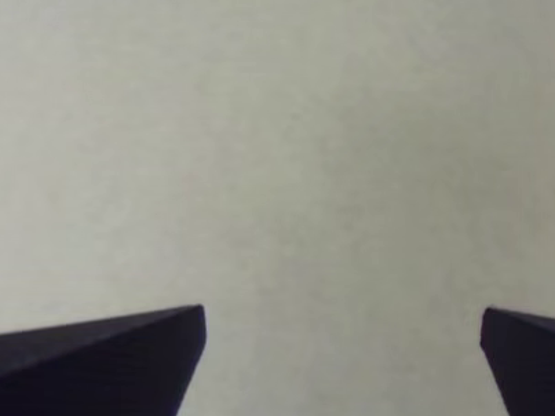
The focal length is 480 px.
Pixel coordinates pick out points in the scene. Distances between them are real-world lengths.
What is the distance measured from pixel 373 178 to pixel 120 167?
149 millimetres

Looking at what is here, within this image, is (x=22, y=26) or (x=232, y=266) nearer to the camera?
(x=232, y=266)

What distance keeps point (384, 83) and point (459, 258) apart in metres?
0.116

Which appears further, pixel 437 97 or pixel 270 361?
pixel 437 97

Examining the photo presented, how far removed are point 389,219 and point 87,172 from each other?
0.181m

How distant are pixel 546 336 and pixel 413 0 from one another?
0.919ft

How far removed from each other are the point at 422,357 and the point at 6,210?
266 millimetres

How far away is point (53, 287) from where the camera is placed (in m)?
0.257

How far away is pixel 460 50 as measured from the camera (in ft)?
0.945

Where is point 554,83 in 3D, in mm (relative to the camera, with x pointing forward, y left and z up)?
(284, -192, 88)

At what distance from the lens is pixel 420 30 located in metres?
0.290

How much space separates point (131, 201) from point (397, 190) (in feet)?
0.506

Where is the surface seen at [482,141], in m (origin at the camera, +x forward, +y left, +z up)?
(0.275, -0.127, 0.042)

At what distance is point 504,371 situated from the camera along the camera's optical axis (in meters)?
0.092

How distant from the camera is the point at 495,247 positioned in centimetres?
26.2

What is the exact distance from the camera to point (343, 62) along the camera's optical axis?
28.5cm

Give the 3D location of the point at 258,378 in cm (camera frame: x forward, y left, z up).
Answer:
(24.8, 1.2, -9.2)

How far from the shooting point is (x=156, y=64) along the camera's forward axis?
28.5 cm

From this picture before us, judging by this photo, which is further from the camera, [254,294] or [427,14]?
[427,14]

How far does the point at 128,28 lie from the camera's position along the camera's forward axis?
0.952 feet

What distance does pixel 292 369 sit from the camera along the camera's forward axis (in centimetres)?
24.9
